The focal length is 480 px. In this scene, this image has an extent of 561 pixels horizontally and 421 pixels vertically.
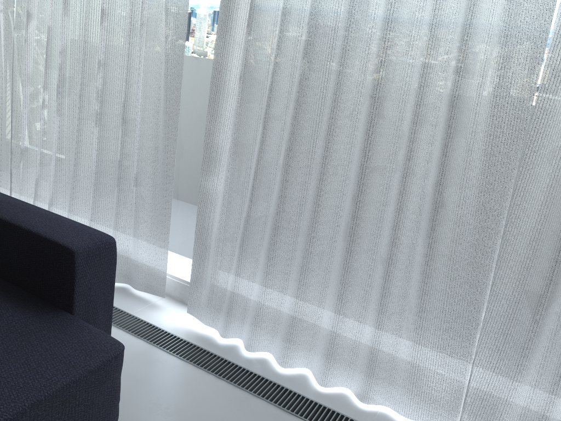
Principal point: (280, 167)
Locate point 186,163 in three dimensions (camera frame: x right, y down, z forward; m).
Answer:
(-0.42, -0.02, 2.18)

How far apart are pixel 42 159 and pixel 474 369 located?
2166mm

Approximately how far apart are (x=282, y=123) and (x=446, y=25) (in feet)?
2.12

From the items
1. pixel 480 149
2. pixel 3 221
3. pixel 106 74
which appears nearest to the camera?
pixel 480 149

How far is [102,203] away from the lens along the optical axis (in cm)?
230

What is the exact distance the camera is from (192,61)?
2.10 metres

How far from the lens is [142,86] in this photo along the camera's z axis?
6.76 feet

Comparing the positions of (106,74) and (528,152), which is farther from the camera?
(106,74)

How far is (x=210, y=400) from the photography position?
1623 mm

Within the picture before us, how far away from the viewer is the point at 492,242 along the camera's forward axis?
1.46m

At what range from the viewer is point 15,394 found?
1.11 metres

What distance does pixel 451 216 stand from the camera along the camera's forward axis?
1512 millimetres

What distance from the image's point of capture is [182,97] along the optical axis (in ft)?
7.04

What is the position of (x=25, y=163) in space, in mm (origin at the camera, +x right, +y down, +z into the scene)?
(-1324, -22, 2512)

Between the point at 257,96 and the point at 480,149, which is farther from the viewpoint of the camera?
the point at 257,96

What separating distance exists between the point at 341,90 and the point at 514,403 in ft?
3.64

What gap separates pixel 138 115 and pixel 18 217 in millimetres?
661

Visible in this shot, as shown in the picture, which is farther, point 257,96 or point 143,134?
point 143,134

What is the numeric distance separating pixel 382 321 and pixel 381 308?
47 millimetres

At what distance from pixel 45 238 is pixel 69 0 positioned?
1.24m

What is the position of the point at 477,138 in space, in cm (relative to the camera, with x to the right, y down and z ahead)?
(60, -9, 147)

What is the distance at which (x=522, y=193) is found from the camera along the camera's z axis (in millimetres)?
1402

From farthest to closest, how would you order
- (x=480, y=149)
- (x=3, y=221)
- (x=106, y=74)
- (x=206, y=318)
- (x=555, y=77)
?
1. (x=106, y=74)
2. (x=206, y=318)
3. (x=3, y=221)
4. (x=480, y=149)
5. (x=555, y=77)
